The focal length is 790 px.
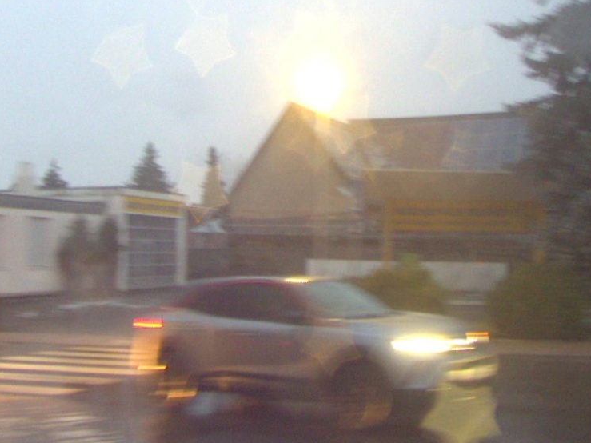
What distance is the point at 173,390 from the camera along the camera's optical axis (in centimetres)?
921

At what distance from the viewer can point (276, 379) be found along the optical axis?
8276 millimetres

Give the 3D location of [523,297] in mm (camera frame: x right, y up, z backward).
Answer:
(4396, -1425, -15832)

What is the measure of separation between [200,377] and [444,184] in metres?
18.7

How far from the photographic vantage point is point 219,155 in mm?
68619

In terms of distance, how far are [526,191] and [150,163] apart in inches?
1968

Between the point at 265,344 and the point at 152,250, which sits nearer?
the point at 265,344

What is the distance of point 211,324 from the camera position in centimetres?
888

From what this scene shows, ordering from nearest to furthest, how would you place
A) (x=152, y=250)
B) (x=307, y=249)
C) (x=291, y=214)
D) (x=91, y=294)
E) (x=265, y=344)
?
1. (x=265, y=344)
2. (x=91, y=294)
3. (x=152, y=250)
4. (x=307, y=249)
5. (x=291, y=214)

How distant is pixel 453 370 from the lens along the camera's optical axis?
7.59m

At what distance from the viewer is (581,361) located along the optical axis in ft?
44.4

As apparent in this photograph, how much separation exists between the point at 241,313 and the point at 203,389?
1127 mm

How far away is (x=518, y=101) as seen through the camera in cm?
2030

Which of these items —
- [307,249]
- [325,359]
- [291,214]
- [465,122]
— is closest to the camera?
[325,359]

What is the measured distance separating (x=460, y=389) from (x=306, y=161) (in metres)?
36.5

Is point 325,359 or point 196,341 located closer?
point 325,359

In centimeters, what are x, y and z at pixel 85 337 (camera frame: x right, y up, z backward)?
(-497, -265, -1831)

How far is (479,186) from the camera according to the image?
87.8 feet

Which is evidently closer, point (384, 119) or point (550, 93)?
point (550, 93)

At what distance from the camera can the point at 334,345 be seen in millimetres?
7914

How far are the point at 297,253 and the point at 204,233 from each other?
753 cm

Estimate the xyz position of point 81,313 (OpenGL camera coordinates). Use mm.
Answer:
(-6451, -2655, -23370)

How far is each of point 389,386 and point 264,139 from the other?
38.0 meters
